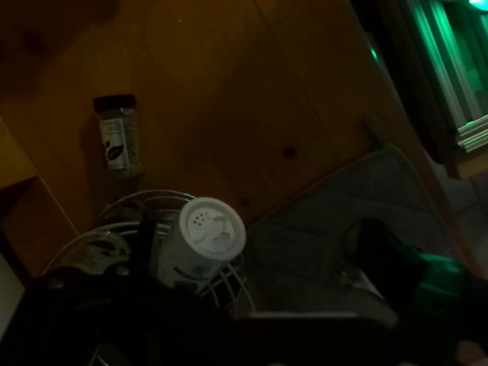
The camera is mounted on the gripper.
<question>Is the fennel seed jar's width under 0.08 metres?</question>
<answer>yes</answer>
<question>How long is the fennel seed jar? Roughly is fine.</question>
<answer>I'd say 0.09 metres.</answer>
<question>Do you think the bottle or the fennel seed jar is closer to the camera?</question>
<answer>The bottle, by the look of it.</answer>
